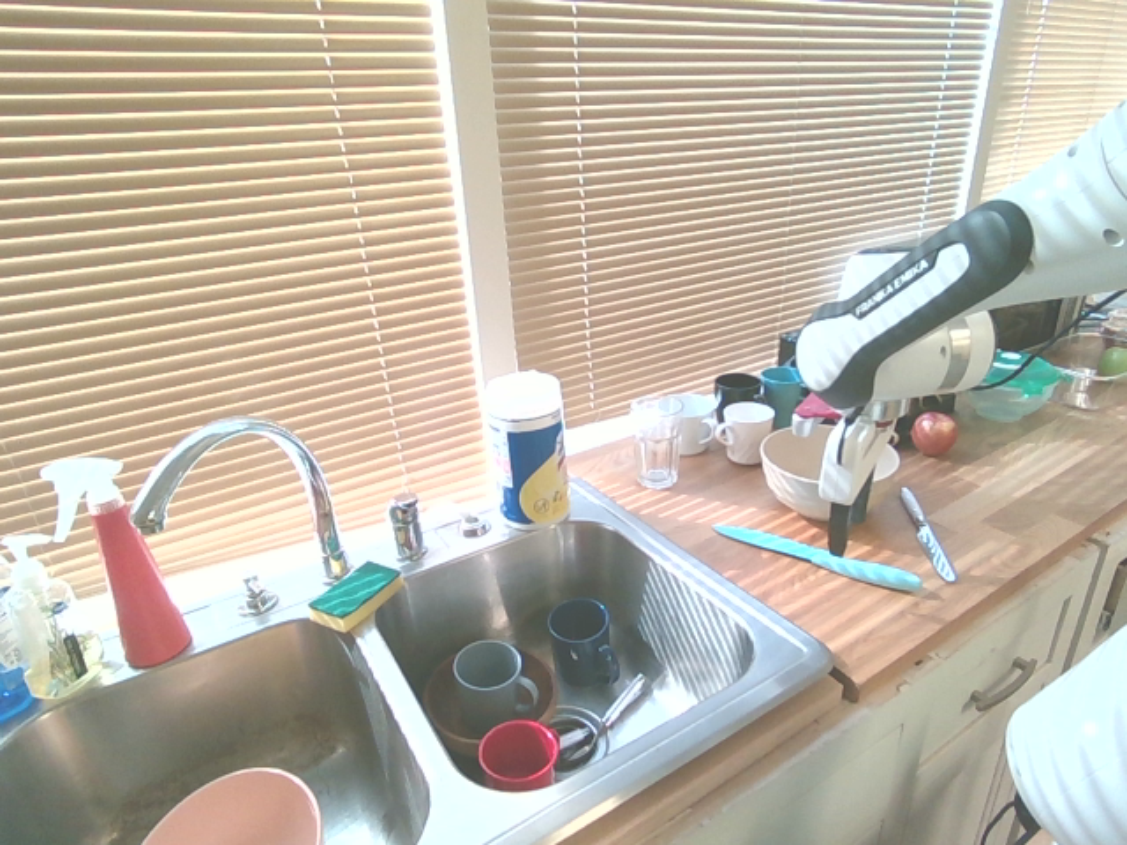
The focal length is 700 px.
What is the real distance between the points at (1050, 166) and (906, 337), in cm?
14.3
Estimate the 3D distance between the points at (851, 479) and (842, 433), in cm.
5.1
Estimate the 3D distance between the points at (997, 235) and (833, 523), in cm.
40.9
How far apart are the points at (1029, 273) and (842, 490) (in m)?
0.314
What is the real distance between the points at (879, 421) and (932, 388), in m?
0.111
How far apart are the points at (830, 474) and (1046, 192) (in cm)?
34.7
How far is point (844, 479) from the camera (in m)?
0.720
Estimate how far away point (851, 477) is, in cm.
71.6
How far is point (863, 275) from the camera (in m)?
0.695
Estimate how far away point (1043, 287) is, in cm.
46.5
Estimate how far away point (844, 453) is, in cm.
71.5
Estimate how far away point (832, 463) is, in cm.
72.3
